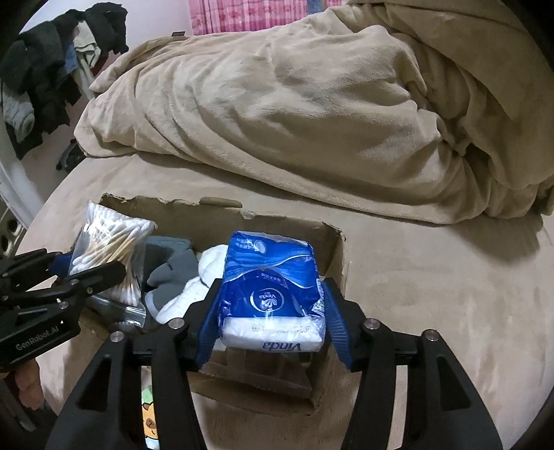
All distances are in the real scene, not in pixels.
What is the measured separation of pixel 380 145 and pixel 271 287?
17.5 cm

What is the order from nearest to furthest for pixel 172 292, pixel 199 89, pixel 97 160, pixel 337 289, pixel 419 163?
pixel 337 289, pixel 172 292, pixel 419 163, pixel 199 89, pixel 97 160

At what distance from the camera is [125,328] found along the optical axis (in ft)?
0.372

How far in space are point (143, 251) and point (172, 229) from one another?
0.042m

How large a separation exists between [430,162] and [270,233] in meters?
0.207

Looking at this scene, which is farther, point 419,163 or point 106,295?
point 419,163

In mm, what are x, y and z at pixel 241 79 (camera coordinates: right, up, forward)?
(-40, 178, 212)

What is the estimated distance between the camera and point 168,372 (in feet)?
0.160

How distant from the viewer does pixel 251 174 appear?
256 millimetres

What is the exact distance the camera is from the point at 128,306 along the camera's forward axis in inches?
4.80

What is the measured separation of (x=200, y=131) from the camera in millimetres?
256

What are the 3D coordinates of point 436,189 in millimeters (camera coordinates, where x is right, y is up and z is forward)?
(206, 47, 210)

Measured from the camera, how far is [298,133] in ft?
0.679

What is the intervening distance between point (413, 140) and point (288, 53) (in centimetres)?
16.7

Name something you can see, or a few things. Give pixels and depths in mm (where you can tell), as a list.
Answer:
- blue Vinda tissue pack [273,280]: 106 mm
- open cardboard box [336,256]
- rack [45,69]
- crumpled beige blanket [297,110]: 190 mm

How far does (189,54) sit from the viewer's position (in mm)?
293

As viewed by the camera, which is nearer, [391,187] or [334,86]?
[334,86]

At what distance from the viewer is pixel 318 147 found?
0.691ft
